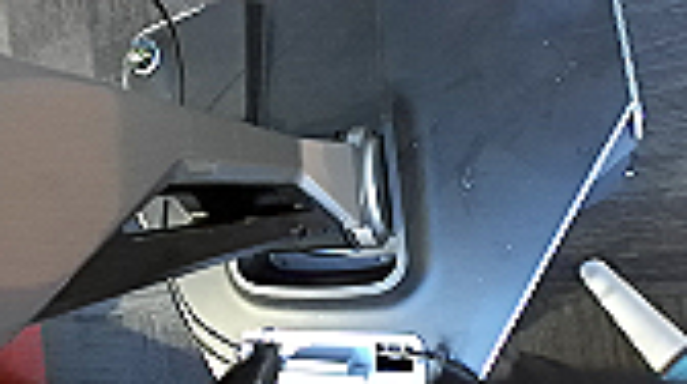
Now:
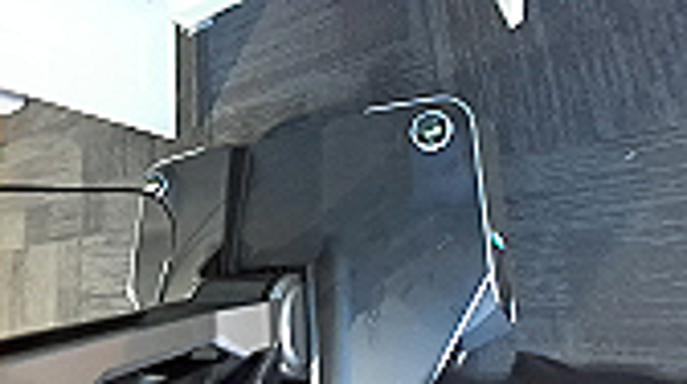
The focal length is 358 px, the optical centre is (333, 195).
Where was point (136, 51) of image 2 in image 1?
out of view
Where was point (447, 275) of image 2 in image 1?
[571, 112]
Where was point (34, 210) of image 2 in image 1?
out of view
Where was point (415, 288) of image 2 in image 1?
[525, 133]
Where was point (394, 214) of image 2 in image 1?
[491, 45]
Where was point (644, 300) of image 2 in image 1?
out of view
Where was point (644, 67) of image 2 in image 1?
out of view
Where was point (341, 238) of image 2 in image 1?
[416, 86]
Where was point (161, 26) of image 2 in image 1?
out of view
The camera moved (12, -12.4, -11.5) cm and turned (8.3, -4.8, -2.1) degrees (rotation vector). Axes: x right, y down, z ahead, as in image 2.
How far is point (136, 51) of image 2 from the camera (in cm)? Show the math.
Match in image 1: out of view, so can't triangulate
Depth ≈ 91.4 cm
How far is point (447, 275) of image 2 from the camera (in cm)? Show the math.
Match in image 1: (571, 112)
Lens distortion: small
Without the rotation = (571, 112) rotated by (-8.3, 4.8, 2.1) degrees = (613, 171)
Parallax in x = 613 − 447 = 166 px
Pixels from centre = 613 − 333 = 280 px
Depth = (focal length × move right − pixels from centre × move ahead) / parallax = (358 × 12 − 280 × (-11.5)) / 166 = (4296 − (-3220)) / 166 = 7516 / 166 = 45.3 cm
